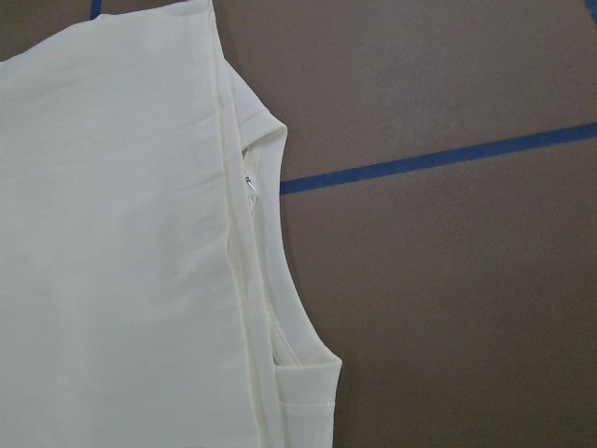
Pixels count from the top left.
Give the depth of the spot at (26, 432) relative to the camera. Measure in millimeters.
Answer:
It's roughly 262 millimeters from the lens.
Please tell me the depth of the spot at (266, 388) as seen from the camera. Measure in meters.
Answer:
Around 0.245 meters.
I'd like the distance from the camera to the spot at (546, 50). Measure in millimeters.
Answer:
About 301 millimeters from the camera.
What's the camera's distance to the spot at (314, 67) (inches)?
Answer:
13.0 inches, roughly.
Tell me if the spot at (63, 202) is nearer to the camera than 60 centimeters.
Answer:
Yep
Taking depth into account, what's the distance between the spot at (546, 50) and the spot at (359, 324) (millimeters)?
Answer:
The distance is about 231 millimeters.
